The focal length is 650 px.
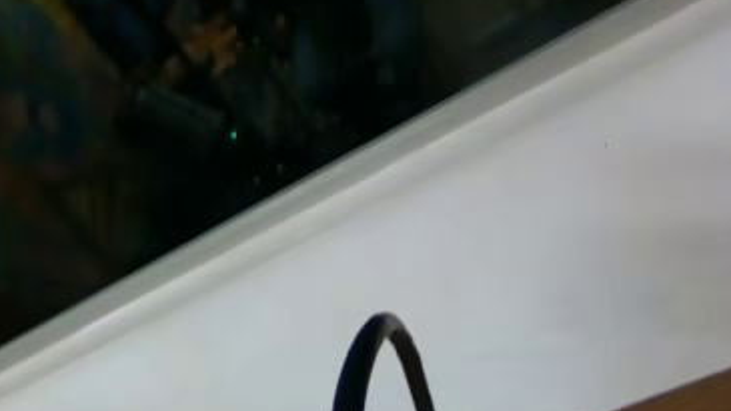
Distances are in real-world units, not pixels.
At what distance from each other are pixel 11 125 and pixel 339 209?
44.24 inches

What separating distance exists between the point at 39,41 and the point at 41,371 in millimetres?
924

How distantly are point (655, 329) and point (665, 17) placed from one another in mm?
295

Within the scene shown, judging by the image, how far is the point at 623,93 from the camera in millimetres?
491

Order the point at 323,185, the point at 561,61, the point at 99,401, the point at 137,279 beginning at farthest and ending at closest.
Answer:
the point at 99,401, the point at 137,279, the point at 323,185, the point at 561,61

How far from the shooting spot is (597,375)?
2.116 ft

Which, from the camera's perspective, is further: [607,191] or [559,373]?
[559,373]

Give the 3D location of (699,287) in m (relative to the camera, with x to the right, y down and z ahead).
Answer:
(0.297, 0.074, 0.592)

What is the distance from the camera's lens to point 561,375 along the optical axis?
642 mm

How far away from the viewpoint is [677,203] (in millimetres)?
543

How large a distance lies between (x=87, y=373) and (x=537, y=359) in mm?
434

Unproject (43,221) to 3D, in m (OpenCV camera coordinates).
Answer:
(-0.730, 0.036, 1.425)

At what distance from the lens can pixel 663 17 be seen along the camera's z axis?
1.527ft

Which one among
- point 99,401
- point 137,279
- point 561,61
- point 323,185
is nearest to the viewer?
point 561,61

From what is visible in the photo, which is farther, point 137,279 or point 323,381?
point 323,381

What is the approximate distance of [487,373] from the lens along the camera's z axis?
63.3 cm

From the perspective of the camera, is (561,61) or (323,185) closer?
(561,61)

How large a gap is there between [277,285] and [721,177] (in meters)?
0.37

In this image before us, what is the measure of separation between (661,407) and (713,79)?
1.114 feet

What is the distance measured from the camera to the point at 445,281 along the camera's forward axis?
1.866ft

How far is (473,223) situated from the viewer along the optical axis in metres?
0.54

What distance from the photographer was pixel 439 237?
0.54m

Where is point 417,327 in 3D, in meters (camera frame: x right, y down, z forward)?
(0.047, 0.113, 0.595)
